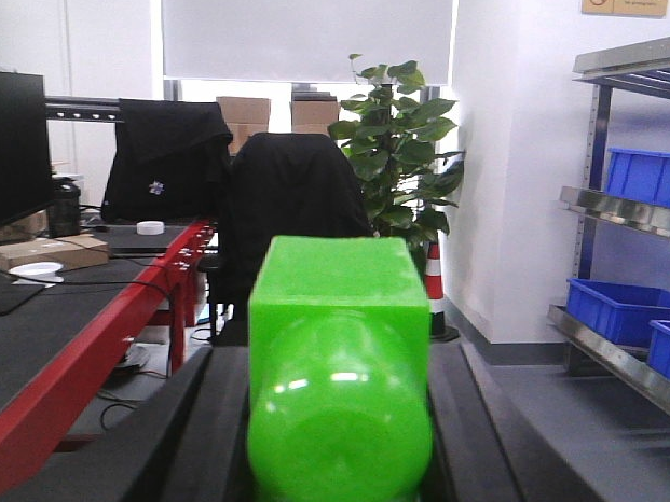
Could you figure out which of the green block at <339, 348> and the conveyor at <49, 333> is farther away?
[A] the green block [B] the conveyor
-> [B] the conveyor
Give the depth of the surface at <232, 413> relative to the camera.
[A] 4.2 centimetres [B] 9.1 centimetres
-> [B] 9.1 centimetres
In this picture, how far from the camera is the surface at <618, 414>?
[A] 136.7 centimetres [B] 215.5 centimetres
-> [B] 215.5 centimetres
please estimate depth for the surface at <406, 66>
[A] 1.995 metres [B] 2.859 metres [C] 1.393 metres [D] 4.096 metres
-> [B] 2.859 metres
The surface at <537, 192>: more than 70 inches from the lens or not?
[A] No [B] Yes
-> [B] Yes
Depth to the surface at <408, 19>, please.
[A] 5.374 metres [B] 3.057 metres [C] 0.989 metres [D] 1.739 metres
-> [B] 3.057 metres
